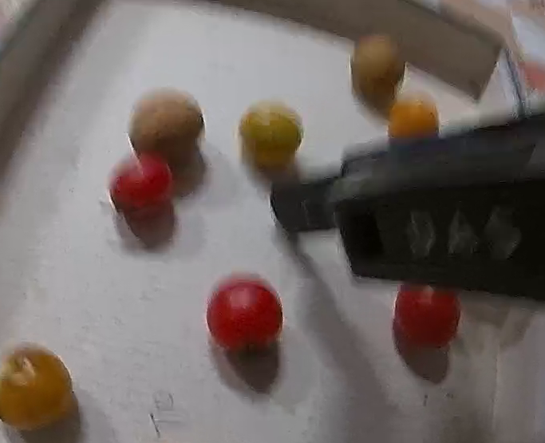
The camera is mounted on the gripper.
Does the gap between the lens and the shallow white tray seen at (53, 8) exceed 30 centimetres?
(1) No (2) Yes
1
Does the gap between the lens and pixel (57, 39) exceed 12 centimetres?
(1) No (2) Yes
2
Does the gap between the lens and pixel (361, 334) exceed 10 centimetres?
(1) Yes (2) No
1
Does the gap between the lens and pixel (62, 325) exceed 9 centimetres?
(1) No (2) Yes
2
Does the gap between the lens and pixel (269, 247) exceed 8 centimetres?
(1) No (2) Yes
2
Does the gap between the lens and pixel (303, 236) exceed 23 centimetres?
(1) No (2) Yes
1
